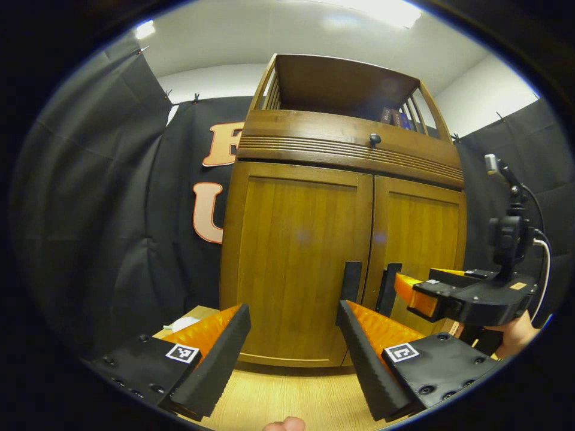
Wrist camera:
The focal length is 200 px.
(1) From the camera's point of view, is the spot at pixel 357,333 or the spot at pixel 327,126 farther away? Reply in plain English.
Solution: Checking the spot at pixel 327,126 against the spot at pixel 357,333, the farther from the camera turns out to be the spot at pixel 327,126.
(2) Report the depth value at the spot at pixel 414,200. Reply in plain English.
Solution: From the lens, the spot at pixel 414,200 is about 33.5 cm away.
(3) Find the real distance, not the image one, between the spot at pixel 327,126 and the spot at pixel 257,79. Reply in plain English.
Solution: As the crow flies, the spot at pixel 327,126 to the spot at pixel 257,79 is 104.4 cm.
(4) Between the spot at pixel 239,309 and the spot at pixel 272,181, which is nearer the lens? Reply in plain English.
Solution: The spot at pixel 272,181 and the spot at pixel 239,309 differ in depth, and the closer of them is the spot at pixel 239,309.
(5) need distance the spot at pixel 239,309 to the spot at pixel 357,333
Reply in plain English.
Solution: The vector from the spot at pixel 239,309 to the spot at pixel 357,333 has a length of 9.2 cm.
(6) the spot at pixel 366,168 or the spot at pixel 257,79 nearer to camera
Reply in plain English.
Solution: In the depth comparison of the spot at pixel 366,168 and the spot at pixel 257,79, the closer one is the spot at pixel 366,168.
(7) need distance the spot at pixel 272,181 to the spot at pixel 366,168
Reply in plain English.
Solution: The estimated distance from the spot at pixel 366,168 to the spot at pixel 272,181 is 18.4 cm.
